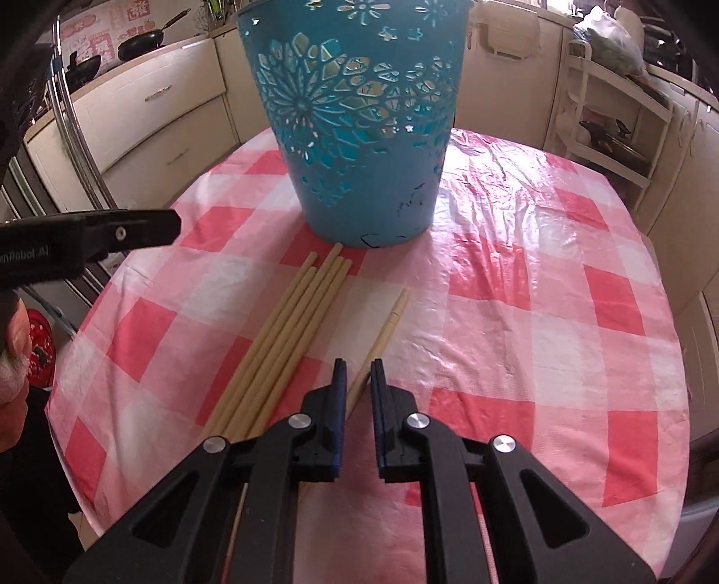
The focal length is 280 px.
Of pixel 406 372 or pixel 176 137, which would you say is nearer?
pixel 406 372

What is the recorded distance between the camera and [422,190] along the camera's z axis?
0.15 meters

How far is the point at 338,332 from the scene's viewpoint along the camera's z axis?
0.471ft

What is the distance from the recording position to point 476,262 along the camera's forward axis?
16.5 cm

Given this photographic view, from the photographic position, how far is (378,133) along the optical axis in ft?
0.36

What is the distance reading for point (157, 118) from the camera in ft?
2.28

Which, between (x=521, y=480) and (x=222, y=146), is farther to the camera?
(x=222, y=146)

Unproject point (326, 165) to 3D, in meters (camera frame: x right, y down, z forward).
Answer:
(-0.017, -0.069, 0.129)

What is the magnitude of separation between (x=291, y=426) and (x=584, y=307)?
0.599ft

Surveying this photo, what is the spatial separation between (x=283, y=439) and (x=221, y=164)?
0.33m

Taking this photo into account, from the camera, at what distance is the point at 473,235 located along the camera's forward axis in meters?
0.18

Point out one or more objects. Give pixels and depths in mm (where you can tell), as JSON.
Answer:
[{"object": "single chopstick", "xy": [387, 328], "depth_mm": 143}, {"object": "pink checked tablecloth", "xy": [539, 315], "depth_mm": 138}, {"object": "teal cut-out basket", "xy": [360, 135], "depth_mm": 110}, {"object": "white rack", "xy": [620, 126]}]

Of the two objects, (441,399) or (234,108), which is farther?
(234,108)

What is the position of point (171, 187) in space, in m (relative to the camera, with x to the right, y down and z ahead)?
(-0.841, -0.509, 0.952)

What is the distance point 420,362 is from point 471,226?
0.371 feet

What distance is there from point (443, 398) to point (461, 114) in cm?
106.9

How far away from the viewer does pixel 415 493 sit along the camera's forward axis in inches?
3.68

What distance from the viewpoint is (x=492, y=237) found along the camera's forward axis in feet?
0.58
